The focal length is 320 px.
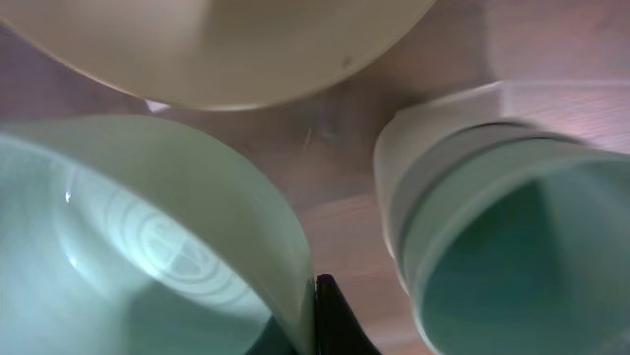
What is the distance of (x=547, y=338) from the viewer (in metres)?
0.109

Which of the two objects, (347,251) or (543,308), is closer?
(543,308)

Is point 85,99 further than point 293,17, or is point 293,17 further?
point 85,99

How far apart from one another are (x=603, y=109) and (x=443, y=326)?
196 mm

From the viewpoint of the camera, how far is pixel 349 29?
5.74 inches

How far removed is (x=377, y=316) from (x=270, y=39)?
0.228 m

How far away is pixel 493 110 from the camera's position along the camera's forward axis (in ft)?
0.670

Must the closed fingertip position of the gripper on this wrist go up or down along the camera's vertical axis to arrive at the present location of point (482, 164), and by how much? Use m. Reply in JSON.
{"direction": "up", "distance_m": 0.038}

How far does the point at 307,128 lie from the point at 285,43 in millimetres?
64

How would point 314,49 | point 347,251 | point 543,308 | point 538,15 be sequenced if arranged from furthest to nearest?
point 347,251, point 538,15, point 314,49, point 543,308

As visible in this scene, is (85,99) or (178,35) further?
(85,99)

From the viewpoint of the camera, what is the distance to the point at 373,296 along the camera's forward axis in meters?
0.261

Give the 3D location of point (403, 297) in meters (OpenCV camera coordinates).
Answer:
(0.071, 0.097, 0.261)

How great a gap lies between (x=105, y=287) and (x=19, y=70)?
0.164 m

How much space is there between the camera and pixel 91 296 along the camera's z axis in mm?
120

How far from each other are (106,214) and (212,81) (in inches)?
2.67

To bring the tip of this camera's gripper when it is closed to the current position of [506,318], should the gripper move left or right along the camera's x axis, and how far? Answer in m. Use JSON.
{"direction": "right", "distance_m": 0.072}

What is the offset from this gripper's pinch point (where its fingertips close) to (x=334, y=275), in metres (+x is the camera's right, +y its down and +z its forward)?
(0.015, 0.043, 0.158)

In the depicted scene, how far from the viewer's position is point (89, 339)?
0.379 feet

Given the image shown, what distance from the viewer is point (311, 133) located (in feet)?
0.688

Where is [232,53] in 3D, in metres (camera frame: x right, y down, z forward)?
(-0.040, -0.060, 0.153)

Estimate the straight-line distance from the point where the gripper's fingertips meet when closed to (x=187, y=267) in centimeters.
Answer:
5.7

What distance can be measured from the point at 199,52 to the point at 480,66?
0.163 meters

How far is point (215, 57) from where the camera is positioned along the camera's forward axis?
15.1 cm

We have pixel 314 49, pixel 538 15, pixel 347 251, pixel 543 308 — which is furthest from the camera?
pixel 347 251

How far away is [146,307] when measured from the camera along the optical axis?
127mm

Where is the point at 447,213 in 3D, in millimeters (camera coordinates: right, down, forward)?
(38, 10, 92)
